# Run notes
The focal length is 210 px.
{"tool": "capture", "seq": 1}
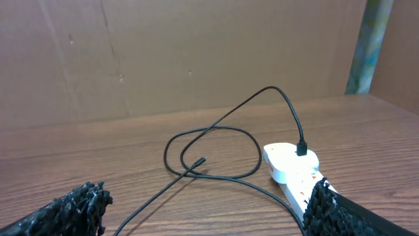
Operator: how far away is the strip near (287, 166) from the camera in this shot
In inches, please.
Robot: Around 11.8 inches.
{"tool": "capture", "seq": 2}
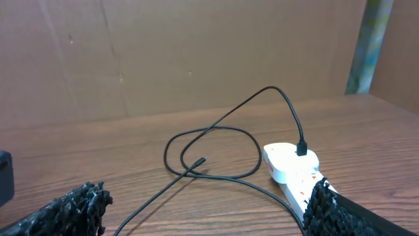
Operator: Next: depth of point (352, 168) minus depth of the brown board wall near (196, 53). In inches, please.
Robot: I'd say -8.4 inches.
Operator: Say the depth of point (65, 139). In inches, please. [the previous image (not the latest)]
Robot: It's 21.0 inches away.
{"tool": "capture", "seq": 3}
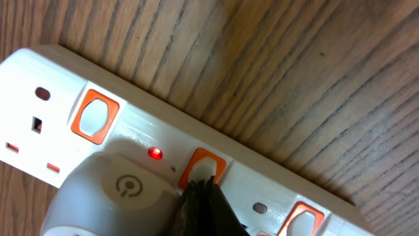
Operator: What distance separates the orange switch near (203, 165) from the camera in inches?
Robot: The depth is 3.8 inches.
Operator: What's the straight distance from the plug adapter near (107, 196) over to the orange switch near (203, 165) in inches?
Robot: It's about 1.6 inches.
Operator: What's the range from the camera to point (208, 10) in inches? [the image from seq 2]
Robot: Depth: 20.8 inches.
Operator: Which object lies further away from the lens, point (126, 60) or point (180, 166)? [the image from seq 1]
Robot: Farther: point (126, 60)
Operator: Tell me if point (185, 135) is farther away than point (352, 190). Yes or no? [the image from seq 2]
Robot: Yes
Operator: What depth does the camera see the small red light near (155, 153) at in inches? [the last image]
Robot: The depth is 3.8 inches.
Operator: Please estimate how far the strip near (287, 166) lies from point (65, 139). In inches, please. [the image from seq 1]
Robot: Around 20.8 inches, point to point.
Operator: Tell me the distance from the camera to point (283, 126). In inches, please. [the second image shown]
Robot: Somewhere near 19.8 inches.
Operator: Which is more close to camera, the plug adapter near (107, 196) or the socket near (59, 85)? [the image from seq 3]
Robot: The plug adapter, I think.
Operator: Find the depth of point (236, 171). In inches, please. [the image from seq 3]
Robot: 3.8 inches, roughly.
